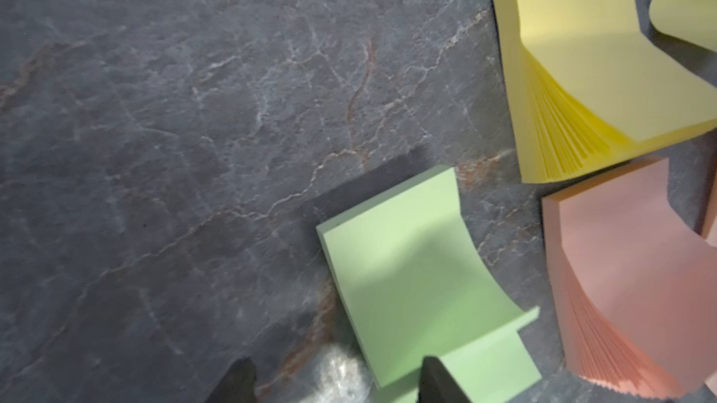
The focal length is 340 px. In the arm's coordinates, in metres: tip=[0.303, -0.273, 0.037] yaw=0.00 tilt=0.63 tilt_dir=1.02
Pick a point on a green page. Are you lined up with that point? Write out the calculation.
Green page: pixel (398, 289)
Going straight down, the gripper lands at: (308, 349)
Offset right in the picture: about 0.025 m
Offset up in the picture: about 0.020 m
Picture right, in the arm's axes = (cos(yaw), sin(yaw)) = (cos(0.00), sin(0.00)) = (1.000, 0.000)
Picture up, in the arm's axes = (-sin(yaw), cos(yaw)) = (0.000, 1.000)
Move = offset right * picture right + offset up * picture up = 0.025 * (1.000, 0.000) + 0.020 * (0.000, 1.000) = (0.025, 0.020) m
Target = tip + move = (0.303, -0.273) + (0.025, 0.020) = (0.328, -0.253) m
Distance to move = sqrt(0.025^2 + 0.020^2) = 0.032 m
Lined up (within 0.02 m)? 0.032 >= 0.02, so no
